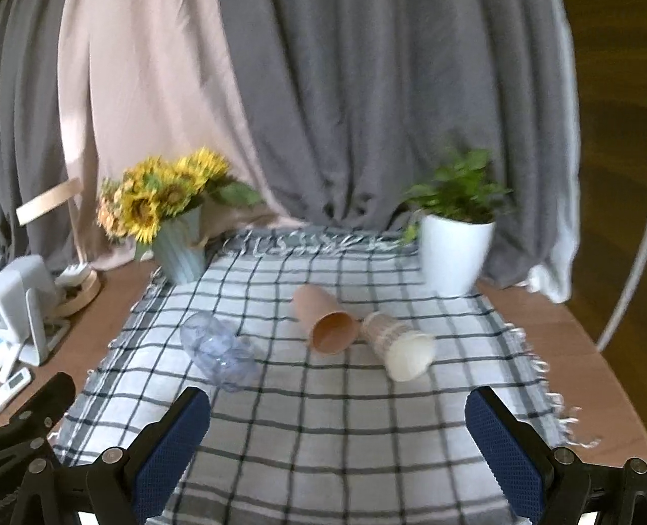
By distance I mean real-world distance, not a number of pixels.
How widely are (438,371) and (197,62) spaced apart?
74.1cm

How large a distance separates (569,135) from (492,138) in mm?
175

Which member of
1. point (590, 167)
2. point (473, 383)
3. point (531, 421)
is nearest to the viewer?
point (531, 421)

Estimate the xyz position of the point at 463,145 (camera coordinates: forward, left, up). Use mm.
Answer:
(546, -273, 240)

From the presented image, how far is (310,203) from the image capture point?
2.309 ft

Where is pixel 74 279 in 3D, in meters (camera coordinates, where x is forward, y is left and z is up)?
(0.602, 0.632, -0.018)

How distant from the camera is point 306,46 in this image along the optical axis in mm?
506

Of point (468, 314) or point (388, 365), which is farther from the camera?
point (468, 314)

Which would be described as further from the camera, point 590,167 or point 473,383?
point 590,167

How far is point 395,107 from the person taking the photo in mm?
540

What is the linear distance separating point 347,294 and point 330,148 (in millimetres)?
305

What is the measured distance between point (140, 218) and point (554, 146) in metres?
0.764

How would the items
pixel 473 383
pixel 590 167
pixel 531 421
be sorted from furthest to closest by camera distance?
pixel 590 167
pixel 473 383
pixel 531 421

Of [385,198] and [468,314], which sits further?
[385,198]

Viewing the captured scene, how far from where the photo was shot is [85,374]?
0.404 meters

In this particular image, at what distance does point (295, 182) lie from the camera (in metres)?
0.687

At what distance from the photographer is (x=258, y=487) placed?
0.263 m

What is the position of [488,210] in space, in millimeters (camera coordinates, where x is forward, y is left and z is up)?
(492, -290, 99)

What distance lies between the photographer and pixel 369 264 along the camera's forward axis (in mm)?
681

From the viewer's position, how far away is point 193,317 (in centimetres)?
52.8

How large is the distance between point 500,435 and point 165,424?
10.3 centimetres

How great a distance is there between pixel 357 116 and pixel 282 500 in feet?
2.131

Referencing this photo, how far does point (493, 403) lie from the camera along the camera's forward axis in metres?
0.083
